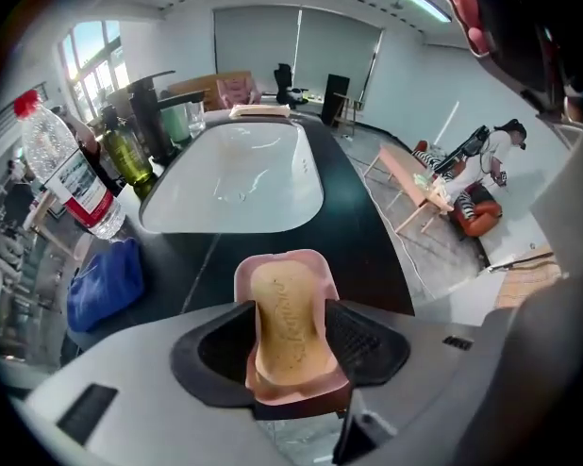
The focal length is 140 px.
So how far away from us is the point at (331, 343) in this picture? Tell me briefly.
Roughly 8.0cm.
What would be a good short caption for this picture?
Gripper holding a soap dish
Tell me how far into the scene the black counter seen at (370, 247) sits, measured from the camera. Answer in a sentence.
I'd estimate 17.8cm.
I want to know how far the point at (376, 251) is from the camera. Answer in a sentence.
It's about 17.6cm away.
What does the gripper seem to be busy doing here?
Moving a soap dish with soap
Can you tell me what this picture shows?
A gripper holds a pink dish with a bar of soap near a dark counter with a white basin, bottles and a blue cloth, while a person stands in the room behind.
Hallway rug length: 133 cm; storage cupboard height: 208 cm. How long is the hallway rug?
133 cm
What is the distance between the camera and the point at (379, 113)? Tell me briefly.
About 302.6cm from the camera.
